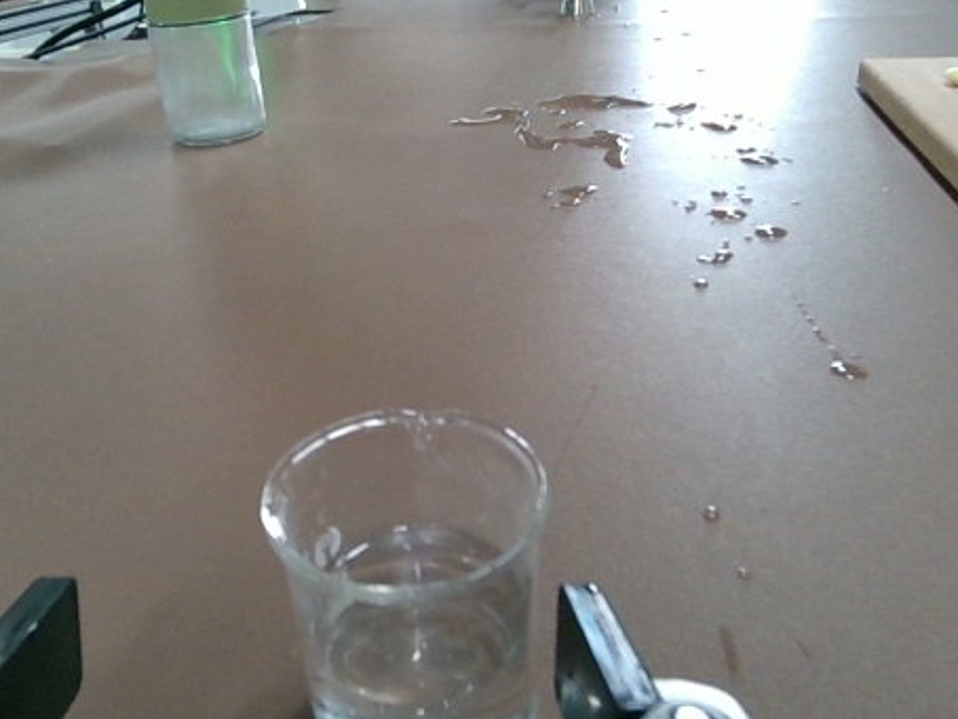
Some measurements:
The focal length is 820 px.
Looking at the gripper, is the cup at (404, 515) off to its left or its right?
Right.
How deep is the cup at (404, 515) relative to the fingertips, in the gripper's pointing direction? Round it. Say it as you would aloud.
Four centimetres.
